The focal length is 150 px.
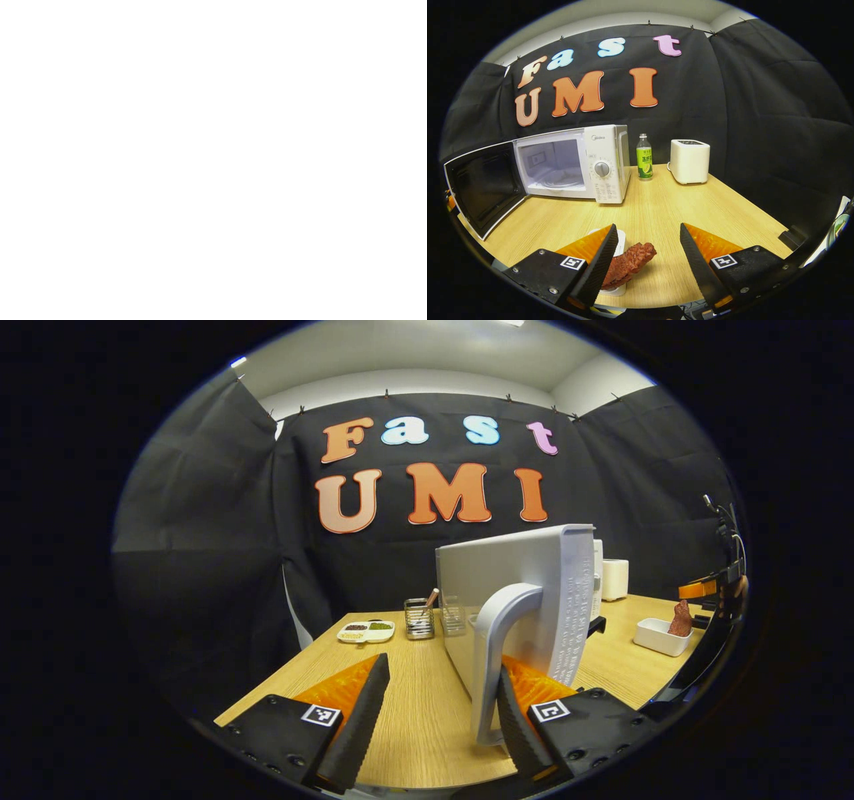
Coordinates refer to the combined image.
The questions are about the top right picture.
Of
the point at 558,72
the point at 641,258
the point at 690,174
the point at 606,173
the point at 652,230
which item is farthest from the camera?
the point at 558,72

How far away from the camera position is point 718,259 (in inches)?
2.26

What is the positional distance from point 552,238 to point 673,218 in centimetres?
29.6

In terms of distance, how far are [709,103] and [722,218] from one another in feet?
2.478

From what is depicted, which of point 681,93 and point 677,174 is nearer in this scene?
point 677,174

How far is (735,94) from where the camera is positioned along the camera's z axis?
642 millimetres

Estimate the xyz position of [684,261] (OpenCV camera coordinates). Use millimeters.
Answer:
(71, 195, 173)

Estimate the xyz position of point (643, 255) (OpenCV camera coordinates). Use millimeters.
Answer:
(1, 115, 119)

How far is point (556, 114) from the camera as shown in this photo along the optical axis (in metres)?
0.737

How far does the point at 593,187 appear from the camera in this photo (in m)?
0.366

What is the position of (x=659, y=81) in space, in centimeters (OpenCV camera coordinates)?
(10.1, -51.7, 70.5)

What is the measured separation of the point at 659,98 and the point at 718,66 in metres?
0.536

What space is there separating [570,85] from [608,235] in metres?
0.932

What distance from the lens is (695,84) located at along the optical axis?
0.702 meters

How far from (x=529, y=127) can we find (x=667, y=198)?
3.312 feet

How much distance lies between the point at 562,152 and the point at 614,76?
0.563 metres

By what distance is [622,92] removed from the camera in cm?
72.2

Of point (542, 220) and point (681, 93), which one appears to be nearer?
point (542, 220)

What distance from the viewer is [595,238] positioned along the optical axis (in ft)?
0.348

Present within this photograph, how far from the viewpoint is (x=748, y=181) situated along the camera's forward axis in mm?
660

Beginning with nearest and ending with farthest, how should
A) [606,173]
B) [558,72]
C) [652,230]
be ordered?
[652,230], [606,173], [558,72]

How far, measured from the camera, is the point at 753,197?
0.624 metres

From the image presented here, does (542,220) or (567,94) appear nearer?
(542,220)
